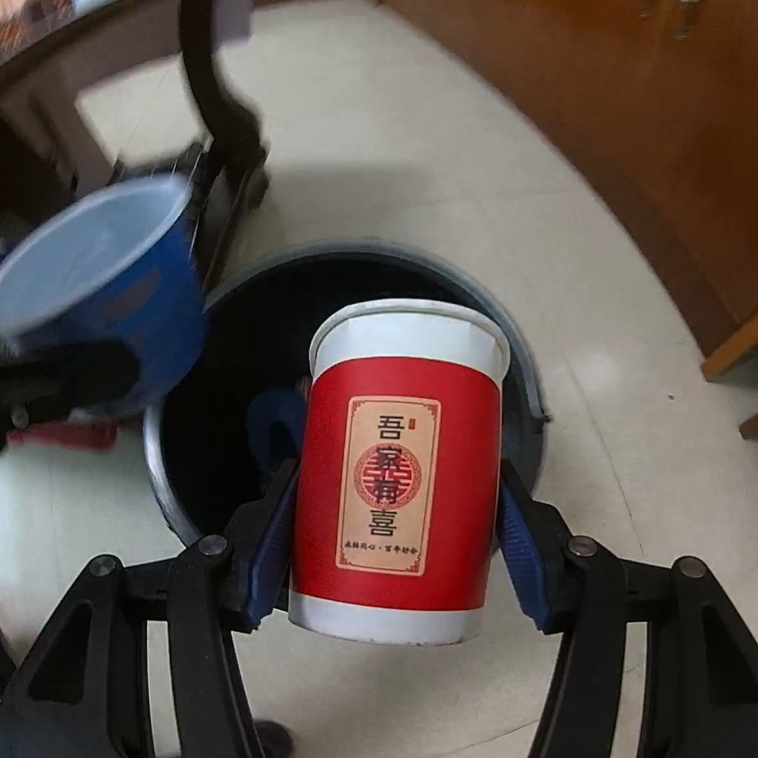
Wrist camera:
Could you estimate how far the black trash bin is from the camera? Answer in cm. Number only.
29.4
